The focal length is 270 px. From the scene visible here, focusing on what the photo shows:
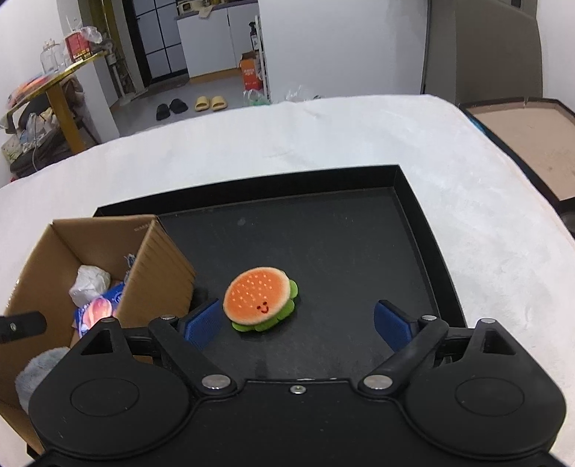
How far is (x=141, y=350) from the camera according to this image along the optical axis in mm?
81

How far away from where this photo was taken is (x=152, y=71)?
252.2 cm

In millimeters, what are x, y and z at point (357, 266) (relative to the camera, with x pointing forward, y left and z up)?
(255, -67, -32)

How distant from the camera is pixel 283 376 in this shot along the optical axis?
0.648ft

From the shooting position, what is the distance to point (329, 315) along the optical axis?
0.227 metres

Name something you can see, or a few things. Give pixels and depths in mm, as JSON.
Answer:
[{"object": "orange burger plush", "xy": [259, 297], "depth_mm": 211}, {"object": "orange carton", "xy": [252, 72], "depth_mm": 1797}, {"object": "black tray", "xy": [364, 233], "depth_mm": 279}]

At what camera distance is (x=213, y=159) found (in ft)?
1.422

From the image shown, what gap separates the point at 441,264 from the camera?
212 millimetres

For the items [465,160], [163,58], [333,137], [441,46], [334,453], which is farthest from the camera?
[163,58]

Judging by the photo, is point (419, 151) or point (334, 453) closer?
point (334, 453)

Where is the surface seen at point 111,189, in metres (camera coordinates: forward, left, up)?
(0.425, 0.322, 0.080)

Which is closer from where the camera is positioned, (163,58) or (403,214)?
(403,214)

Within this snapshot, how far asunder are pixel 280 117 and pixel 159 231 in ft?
1.311

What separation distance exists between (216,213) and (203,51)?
251.8 cm

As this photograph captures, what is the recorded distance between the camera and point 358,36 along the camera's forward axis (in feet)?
3.738

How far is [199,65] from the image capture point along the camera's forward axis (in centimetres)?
218.2

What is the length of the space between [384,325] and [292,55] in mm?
1473

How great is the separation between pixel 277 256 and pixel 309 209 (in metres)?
0.070
